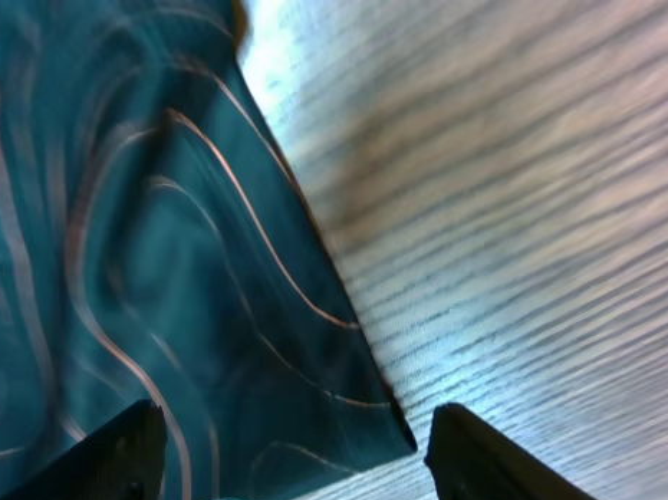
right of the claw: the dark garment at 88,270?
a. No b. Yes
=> a.
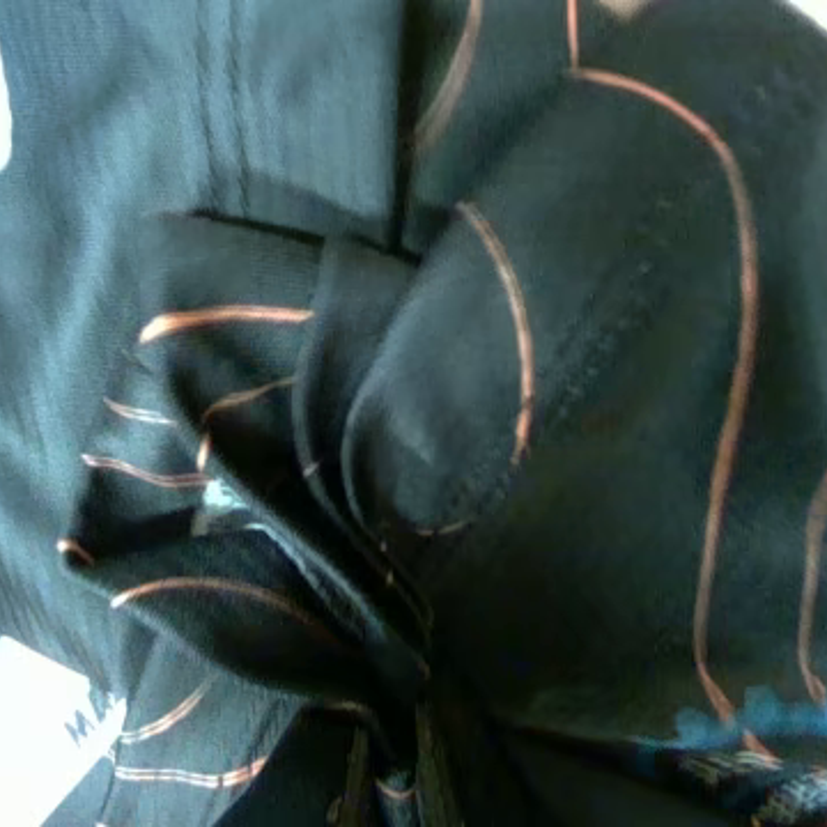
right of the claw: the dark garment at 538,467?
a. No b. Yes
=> b.
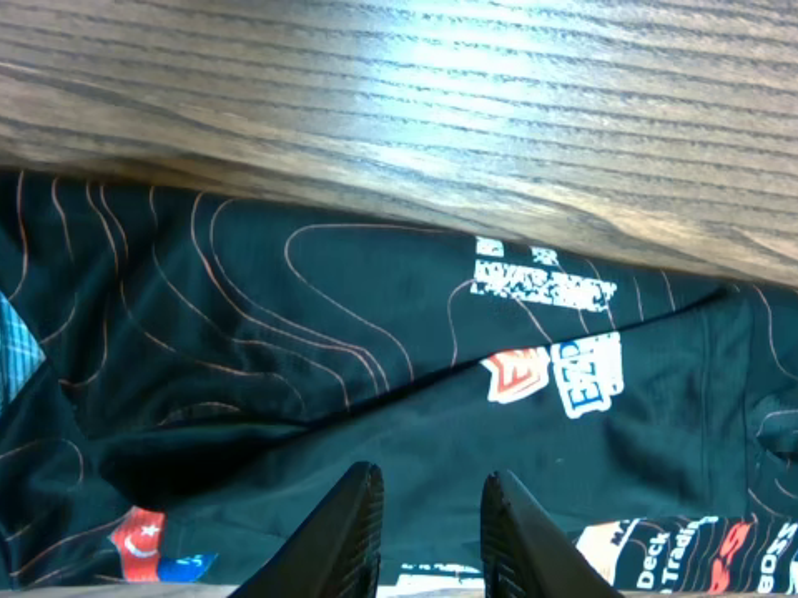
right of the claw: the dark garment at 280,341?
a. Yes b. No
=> b.
